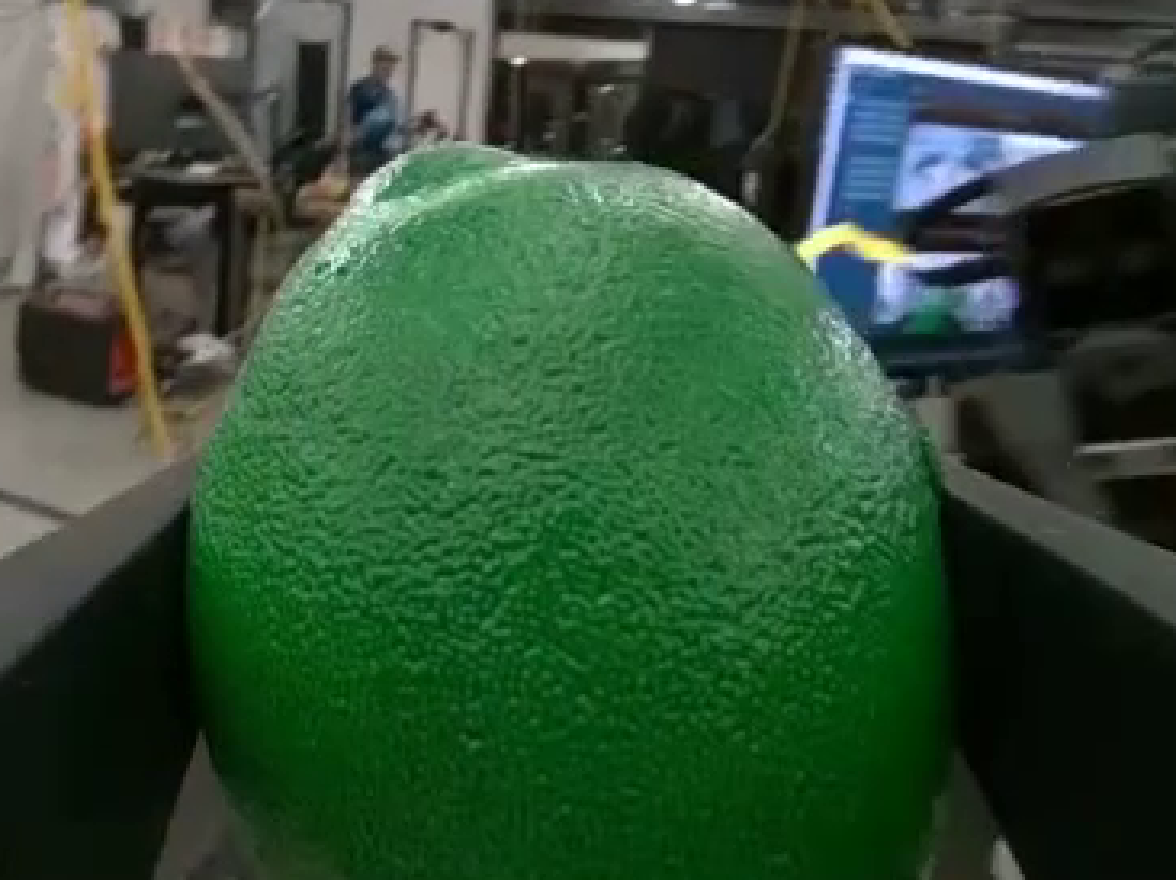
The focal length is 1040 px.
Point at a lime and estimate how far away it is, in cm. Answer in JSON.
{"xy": [570, 544], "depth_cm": 7.6}
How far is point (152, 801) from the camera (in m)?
0.086
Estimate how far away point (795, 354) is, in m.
0.085
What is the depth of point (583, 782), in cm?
7.4
